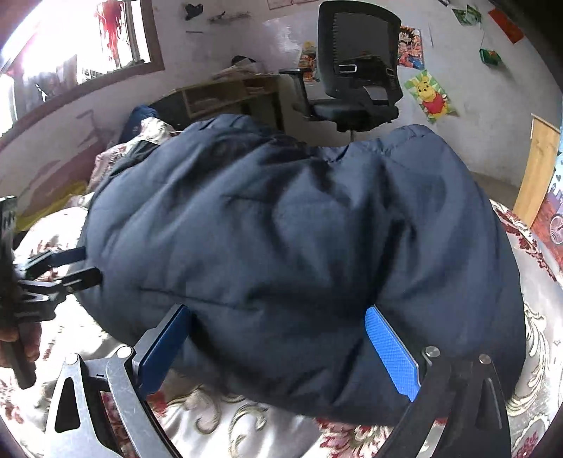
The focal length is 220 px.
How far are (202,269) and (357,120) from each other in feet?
3.067

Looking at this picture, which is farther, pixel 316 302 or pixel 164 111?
pixel 164 111

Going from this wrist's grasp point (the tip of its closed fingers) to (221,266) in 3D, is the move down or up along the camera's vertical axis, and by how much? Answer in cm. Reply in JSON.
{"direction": "up", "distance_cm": 2.5}

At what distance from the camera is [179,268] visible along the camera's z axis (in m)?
0.113

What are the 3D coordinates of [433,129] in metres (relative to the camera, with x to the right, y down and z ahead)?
(1.200, -0.892, 1.173)

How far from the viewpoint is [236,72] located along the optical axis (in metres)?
1.103

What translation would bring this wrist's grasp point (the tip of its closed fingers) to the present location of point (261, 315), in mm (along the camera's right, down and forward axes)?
(-9, -2, -27)

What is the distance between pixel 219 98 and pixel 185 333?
1191mm

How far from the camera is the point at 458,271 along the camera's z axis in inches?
3.55

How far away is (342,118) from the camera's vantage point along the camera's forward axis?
2.527ft

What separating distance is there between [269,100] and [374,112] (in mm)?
1159

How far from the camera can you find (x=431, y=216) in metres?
0.113

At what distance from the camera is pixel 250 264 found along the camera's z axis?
10.7cm

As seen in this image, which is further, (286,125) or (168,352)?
(286,125)

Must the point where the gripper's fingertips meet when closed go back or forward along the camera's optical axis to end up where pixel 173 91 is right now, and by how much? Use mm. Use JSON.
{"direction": "forward", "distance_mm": 484}

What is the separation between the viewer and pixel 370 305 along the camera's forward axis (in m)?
0.108

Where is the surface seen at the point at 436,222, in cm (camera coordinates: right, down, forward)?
(10.0, -1.4, 10.9)

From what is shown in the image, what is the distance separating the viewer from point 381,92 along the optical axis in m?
0.673

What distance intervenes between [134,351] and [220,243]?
0.232 ft

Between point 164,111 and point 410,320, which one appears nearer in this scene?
point 410,320

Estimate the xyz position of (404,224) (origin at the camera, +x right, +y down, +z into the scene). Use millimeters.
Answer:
(78, -12, 117)

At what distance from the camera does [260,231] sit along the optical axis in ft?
0.377

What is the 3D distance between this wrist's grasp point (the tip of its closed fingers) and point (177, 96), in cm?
93.2

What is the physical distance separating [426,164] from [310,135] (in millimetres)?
1756

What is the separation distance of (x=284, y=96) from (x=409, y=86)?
102.2cm

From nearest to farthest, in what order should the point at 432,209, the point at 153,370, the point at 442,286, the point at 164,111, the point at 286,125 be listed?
the point at 153,370 → the point at 442,286 → the point at 432,209 → the point at 164,111 → the point at 286,125

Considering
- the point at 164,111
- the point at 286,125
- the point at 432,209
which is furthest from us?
the point at 286,125
